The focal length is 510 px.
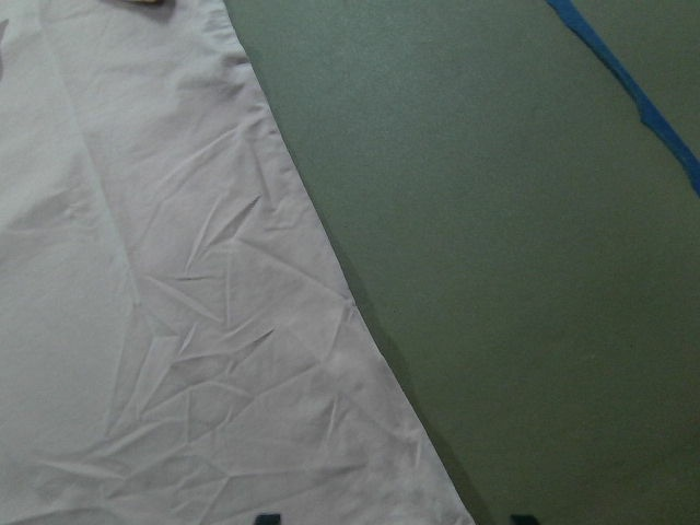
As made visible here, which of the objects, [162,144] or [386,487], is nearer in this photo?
[386,487]

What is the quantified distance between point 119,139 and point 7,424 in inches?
7.12

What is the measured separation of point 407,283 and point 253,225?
93mm

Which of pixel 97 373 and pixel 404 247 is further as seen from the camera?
pixel 97 373

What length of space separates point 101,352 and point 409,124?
21.7cm

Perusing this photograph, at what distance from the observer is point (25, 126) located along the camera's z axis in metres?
0.328

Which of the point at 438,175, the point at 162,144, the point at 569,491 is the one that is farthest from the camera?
the point at 162,144

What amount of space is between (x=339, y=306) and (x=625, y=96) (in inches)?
7.13

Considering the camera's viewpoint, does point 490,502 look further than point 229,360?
No

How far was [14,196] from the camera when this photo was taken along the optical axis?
0.320m

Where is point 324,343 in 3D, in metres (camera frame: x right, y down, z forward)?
(-0.014, 0.043, 0.264)

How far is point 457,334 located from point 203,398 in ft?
0.457

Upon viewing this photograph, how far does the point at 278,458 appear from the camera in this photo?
259 millimetres

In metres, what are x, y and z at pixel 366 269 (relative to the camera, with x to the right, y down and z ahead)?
(0.008, 0.005, 0.268)

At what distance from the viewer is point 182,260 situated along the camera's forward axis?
28.9 centimetres

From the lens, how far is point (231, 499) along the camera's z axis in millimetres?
261

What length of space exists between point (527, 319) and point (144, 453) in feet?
0.700

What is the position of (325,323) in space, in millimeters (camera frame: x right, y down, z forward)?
(-14, 33, 266)

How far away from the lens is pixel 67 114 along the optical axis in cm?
32.3

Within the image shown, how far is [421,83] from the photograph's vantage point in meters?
0.280

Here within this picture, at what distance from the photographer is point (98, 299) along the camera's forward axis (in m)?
0.295

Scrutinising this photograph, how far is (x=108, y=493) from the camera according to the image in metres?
0.274

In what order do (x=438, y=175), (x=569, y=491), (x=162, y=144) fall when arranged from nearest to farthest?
(x=569, y=491) → (x=438, y=175) → (x=162, y=144)
